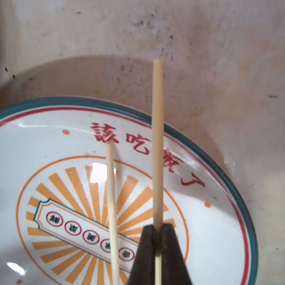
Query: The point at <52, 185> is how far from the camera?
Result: 0.134 metres from the camera.
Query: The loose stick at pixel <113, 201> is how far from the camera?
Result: 0.131 metres from the camera.
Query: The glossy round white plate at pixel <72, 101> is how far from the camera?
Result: 0.094 metres from the camera.
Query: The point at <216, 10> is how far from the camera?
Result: 0.090 metres from the camera.
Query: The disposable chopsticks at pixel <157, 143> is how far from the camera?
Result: 0.094 metres from the camera.
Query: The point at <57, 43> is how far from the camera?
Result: 0.106 metres from the camera.
